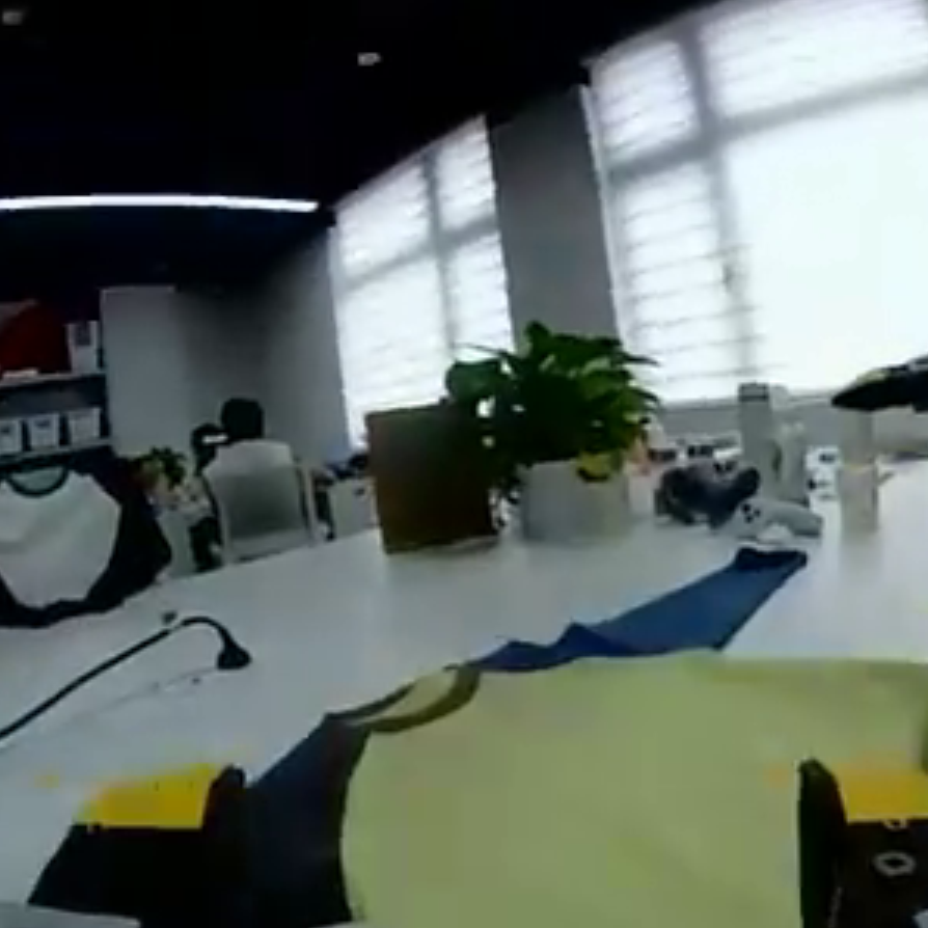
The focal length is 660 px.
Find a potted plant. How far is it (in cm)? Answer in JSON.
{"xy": [558, 403], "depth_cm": 107.5}
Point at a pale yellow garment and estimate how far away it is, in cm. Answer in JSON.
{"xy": [574, 848], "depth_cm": 28.3}
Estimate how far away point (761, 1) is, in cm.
210.5
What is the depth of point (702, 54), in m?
2.363
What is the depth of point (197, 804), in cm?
9.0
